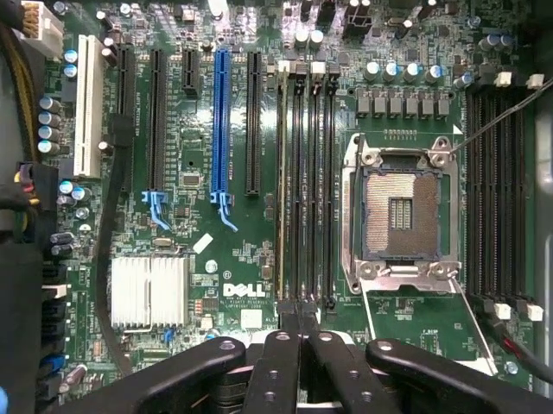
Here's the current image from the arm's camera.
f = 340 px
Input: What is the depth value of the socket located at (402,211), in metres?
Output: About 0.219 metres from the camera.
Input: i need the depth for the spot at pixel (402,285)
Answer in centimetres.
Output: About 20.8 centimetres.
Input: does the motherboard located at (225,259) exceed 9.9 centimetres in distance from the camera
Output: Yes.
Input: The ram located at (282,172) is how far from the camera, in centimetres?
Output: Maybe 21.7 centimetres.
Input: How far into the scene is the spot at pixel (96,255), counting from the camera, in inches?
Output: 8.2 inches.
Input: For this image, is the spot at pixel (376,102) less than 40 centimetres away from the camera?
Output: Yes.
